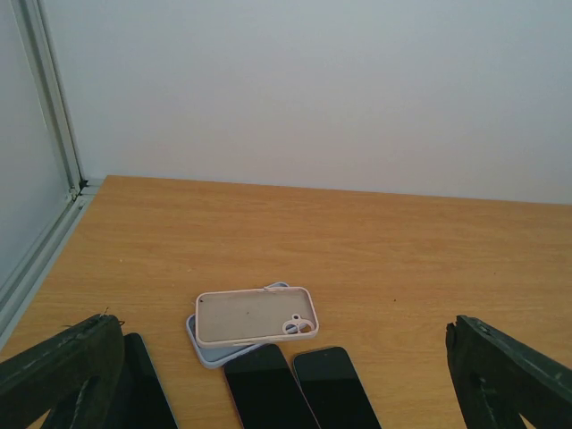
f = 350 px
**Need the closer of the spot at pixel x=113, y=270 and the spot at pixel x=61, y=134 to the camera.
[A] the spot at pixel x=61, y=134
[B] the spot at pixel x=113, y=270**
B

**How far away from the viewer does the spot at pixel x=222, y=162 sit?
[A] 0.69 meters
[B] 0.36 meters**
A

**How far is the spot at pixel x=154, y=331 to the spot at pixel x=88, y=83?
[A] 0.23 meters
[B] 0.76 meters
[C] 0.42 meters**
C

**Find the real distance, not the image one, between the spot at pixel x=61, y=134 and the spot at pixel x=113, y=270.
[A] 0.14 meters
[B] 0.56 meters
[C] 0.28 meters
[D] 0.07 meters**
C

**Relative to the camera, is the spot at pixel x=154, y=331 farther off than the spot at pixel x=515, y=82?
[A] No
[B] Yes**
A

**camera to the spot at pixel x=88, y=83 distance pls
[A] 0.97 meters
[B] 0.58 meters
[C] 1.63 meters**
B

**What's the spatial distance between the spot at pixel x=515, y=82 and the spot at pixel x=29, y=152?
[A] 0.41 meters
[B] 0.83 meters**
B

